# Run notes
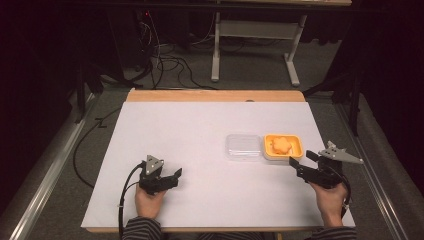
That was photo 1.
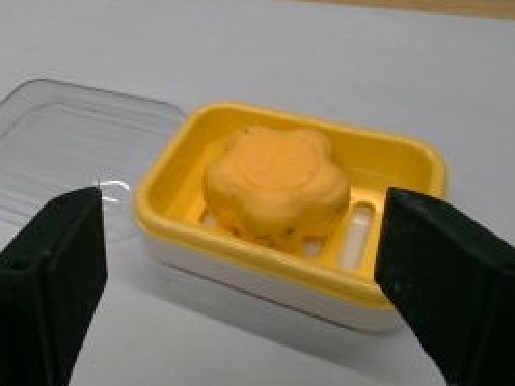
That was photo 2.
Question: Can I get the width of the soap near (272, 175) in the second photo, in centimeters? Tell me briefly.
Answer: Roughly 6.2 centimeters.

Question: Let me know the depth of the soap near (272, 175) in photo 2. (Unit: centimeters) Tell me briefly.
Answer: I'd estimate 19.4 centimeters.

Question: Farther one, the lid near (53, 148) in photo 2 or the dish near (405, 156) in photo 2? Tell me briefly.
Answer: It would be the lid.

